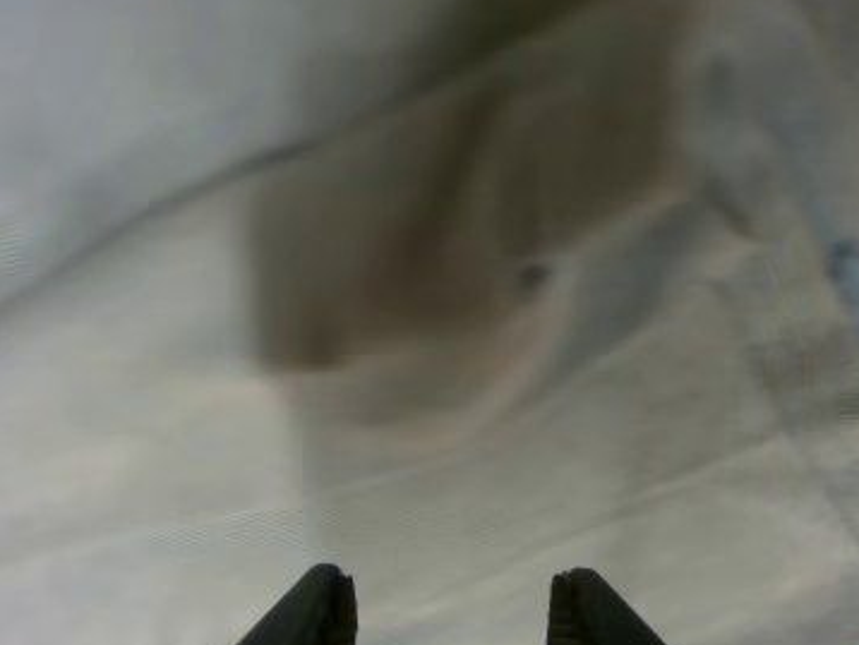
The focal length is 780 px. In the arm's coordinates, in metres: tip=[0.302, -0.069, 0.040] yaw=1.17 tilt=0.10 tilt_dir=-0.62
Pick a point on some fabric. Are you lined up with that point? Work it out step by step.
Fabric: at (538, 334)
Going straight down, the gripper lands at: (456, 379)
Gap right in the picture ≈ 0.014 m
Gap up in the picture ≈ 0.009 m
Picture right, in the arm's axes = (cos(yaw), sin(yaw)) = (cos(1.17), sin(1.17)) = (0.390, 0.921)
Picture up, in the arm's axes = (-sin(yaw), cos(yaw)) = (-0.921, 0.390)
Move = gap right × picture right + gap up × picture up = 0.014 × (0.390, 0.921) + 0.009 × (-0.921, 0.390) = (-0.003, 0.016) m
Goal = tip + move = (0.302, -0.069) + (-0.003, 0.016) = (0.299, -0.053) m
Distance to move = √((-0.003)² + 0.016²) = 0.016 m
Lined up (within 0.02 m)? 0.016 < 0.02, so yes
